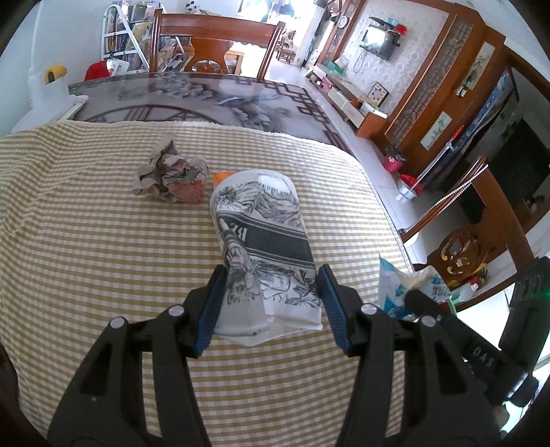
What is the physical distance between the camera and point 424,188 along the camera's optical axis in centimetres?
209.4

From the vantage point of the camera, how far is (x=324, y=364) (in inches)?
6.79

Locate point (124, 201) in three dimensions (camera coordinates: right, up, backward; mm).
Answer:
(-180, 17, -209)

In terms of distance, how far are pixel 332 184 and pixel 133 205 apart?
0.295 metres

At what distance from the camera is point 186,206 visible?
235 mm

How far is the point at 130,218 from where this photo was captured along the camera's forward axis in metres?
0.201

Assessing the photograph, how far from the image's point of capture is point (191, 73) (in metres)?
0.484

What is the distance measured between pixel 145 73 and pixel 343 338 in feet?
2.381

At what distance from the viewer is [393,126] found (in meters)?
2.161

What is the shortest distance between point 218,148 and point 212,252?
0.564ft

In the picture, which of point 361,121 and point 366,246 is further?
point 361,121

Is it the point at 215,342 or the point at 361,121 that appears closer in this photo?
the point at 215,342

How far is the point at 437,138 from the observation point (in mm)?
1644

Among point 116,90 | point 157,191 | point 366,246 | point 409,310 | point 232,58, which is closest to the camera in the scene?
point 409,310

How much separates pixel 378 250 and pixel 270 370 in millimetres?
223

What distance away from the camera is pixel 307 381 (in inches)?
6.19

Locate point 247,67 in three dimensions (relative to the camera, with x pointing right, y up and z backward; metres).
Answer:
(-0.420, 2.379, -2.803)

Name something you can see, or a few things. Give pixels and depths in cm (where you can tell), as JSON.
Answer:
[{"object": "crushed paper cup", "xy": [263, 237]}, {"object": "checked cloth", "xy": [86, 248]}, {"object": "wooden chair", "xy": [213, 41], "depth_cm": 47.1}, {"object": "wrapper", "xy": [406, 285], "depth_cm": 14.9}]
